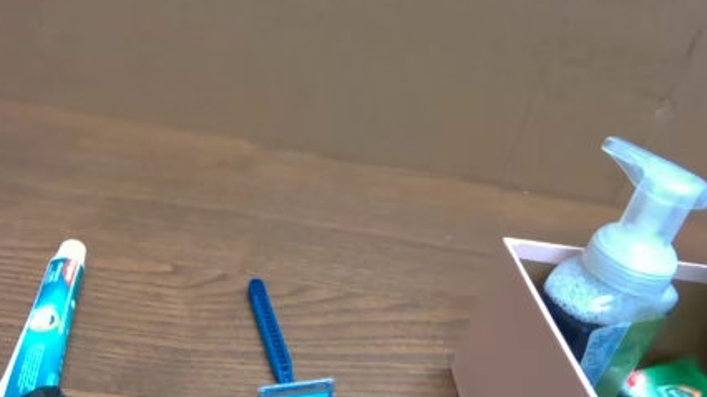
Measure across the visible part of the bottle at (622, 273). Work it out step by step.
True size ≈ 5.4 cm
Opposite edges: (578, 255), (677, 296)
Size in the image = √((677 − 578)² + (296 − 255)²) = 107 px
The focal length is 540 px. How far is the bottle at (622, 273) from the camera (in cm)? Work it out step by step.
Depth = focal length × true size / size in the image = 540 × 5.4 / 107 = 27.3 cm
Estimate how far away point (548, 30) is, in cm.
54.9
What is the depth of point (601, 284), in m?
0.272
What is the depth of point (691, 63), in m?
0.566
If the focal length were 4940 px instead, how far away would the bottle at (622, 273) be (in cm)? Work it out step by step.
Depth = focal length × true size / size in the image = 4940 × 5.4 / 107 = 249.3 cm
